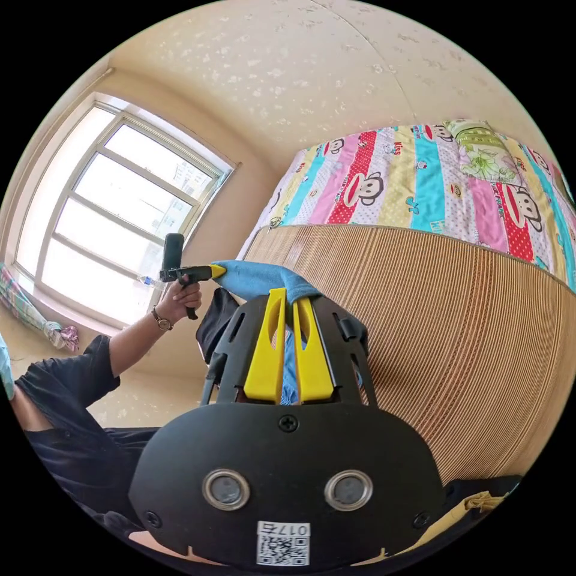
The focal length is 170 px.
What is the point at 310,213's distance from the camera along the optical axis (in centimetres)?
84.9

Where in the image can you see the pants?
(258, 279)

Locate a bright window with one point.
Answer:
(119,209)

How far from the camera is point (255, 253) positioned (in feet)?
3.508

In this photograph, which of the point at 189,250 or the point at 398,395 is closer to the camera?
the point at 398,395

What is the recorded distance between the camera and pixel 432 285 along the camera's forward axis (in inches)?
15.28

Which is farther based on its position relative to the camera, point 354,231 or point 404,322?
point 354,231

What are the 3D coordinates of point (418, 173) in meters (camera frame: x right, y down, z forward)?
(0.579, -0.530, 0.495)

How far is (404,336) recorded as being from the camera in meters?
0.401

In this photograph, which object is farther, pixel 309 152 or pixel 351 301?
pixel 309 152

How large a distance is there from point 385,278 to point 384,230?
0.196 metres

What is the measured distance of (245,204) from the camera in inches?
61.89

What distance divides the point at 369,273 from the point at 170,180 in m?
1.987

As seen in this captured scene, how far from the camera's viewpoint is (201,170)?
1384 mm

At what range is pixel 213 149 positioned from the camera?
117.1 centimetres

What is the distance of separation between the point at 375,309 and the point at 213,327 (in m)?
0.897

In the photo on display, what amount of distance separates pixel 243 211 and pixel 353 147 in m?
1.183

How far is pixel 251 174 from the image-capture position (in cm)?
148.9

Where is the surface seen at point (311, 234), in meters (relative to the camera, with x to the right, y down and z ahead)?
(0.114, -0.284, 0.784)
